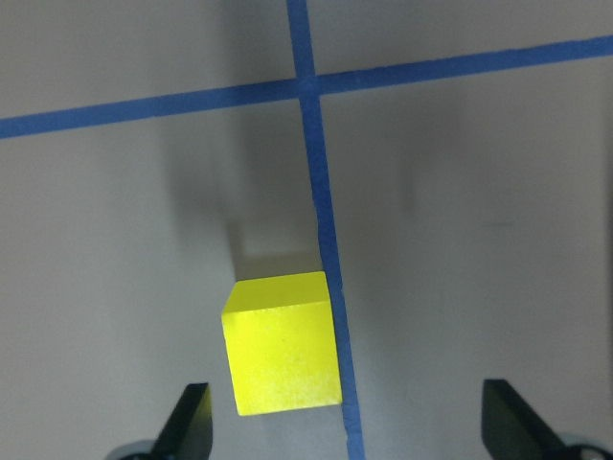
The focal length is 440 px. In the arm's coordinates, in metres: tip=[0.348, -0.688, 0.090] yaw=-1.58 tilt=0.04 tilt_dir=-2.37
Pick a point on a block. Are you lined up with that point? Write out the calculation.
Block: pixel (278, 323)
Going straight down, the gripper lands at: (334, 345)
Gap right in the picture ≈ -0.025 m
Gap up in the picture ≈ 0.011 m
Picture right, in the arm's axes = (cos(yaw), sin(yaw)) = (cos(-1.58), sin(-1.58)) = (-0.009, -1.000)
Picture up, in the arm's axes = (-sin(yaw), cos(yaw)) = (1.000, -0.009)
Move = gap right * picture right + gap up * picture up = -0.025 * (-0.009, -1.000) + 0.011 * (1.000, -0.009) = (0.011, 0.025) m
Goal = tip + move = (0.348, -0.688) + (0.011, 0.025) = (0.359, -0.663) m
Distance to move = sqrt(0.011^2 + 0.025^2) = 0.027 m
Lined up (within 0.02 m)? 0.027 >= 0.02, so no
